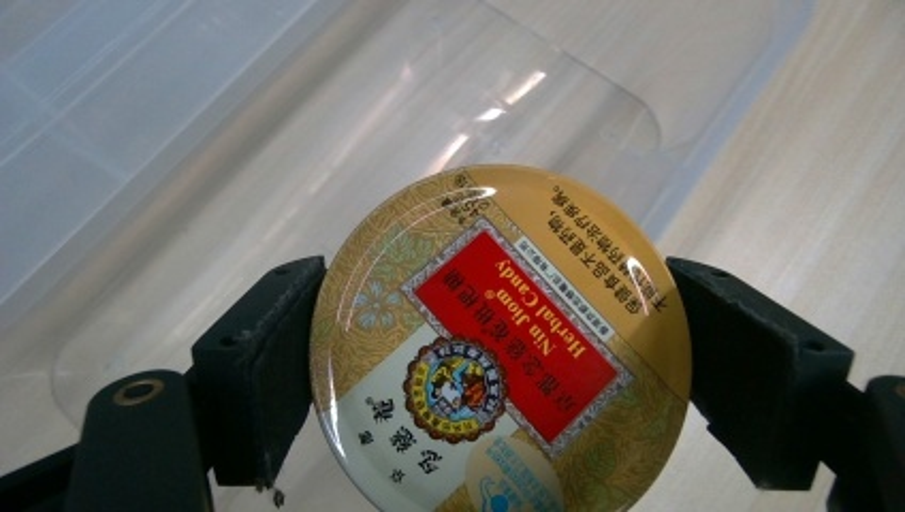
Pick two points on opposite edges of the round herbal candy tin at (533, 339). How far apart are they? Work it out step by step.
Actual size ≈ 6.6 cm
Endpoints: (312, 339), (688, 339)
Size in the image = 688 − 312 = 376 px
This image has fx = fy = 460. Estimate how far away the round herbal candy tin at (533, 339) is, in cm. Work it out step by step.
Depth = focal length × actual size / size in the image = 460 × 6.6 / 376 = 8.1 cm
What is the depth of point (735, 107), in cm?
25.3
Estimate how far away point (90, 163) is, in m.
0.247
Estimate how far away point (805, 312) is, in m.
0.224
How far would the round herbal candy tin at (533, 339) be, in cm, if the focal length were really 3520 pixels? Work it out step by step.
Depth = focal length × actual size / size in the image = 3520 × 6.6 / 376 = 61.8 cm
